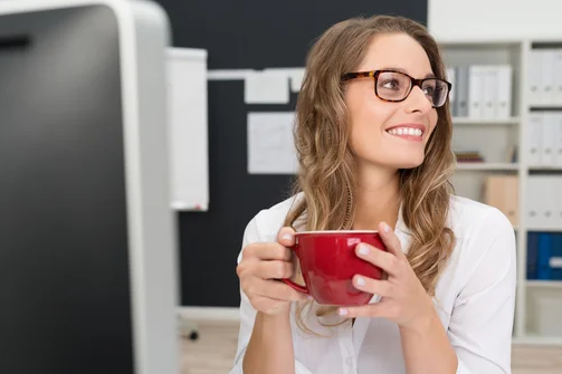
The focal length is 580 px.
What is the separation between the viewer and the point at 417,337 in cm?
87

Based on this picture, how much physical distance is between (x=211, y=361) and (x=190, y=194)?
121cm

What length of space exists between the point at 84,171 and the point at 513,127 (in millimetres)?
3997

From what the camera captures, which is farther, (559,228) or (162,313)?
(559,228)

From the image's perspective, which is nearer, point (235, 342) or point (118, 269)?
point (118, 269)

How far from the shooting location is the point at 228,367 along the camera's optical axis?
3314 millimetres

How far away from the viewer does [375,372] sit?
116 centimetres

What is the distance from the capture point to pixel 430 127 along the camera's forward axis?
4.08 ft

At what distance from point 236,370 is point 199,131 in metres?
3.12

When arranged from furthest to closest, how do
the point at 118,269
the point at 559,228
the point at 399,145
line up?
the point at 559,228 > the point at 399,145 > the point at 118,269

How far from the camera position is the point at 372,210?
4.34 ft

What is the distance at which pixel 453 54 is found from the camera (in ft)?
13.4

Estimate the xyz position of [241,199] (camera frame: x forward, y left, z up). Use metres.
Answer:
(4.28, 0.29, -0.09)

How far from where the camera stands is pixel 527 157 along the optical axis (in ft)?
12.2

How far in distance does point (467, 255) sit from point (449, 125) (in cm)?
32

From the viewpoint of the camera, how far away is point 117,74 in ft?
1.07

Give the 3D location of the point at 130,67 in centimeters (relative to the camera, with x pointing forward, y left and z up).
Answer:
(32, 8, 7)

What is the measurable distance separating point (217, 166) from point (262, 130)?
0.43 meters

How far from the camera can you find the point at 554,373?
324 centimetres

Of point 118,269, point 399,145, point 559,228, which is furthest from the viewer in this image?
point 559,228

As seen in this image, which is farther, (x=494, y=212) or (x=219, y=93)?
(x=219, y=93)

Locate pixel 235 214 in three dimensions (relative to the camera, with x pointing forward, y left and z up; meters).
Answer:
(4.29, 0.34, -0.21)

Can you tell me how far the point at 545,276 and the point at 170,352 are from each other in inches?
153
